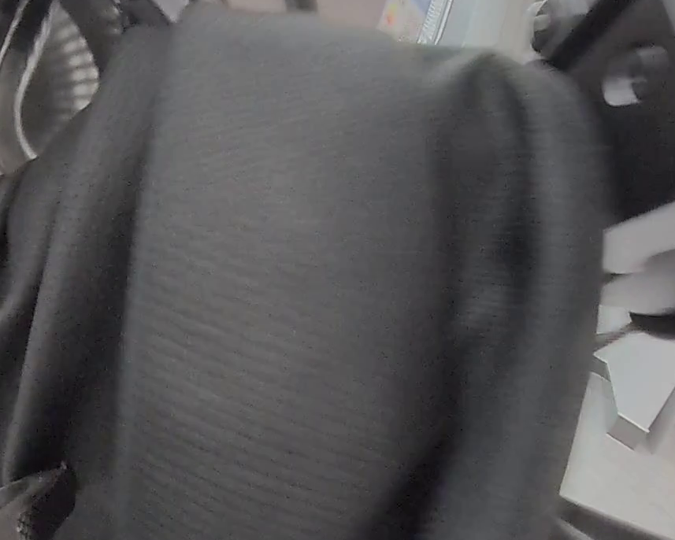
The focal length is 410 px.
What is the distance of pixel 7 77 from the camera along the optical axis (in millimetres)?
297

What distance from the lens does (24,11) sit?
289mm

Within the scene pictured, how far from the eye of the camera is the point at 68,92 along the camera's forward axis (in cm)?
37.7

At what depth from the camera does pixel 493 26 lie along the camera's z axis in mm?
1669

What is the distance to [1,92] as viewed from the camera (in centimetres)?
29.8

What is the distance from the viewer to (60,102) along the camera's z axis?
371 mm

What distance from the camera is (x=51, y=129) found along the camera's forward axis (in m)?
0.369

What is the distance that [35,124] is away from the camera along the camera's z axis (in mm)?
348
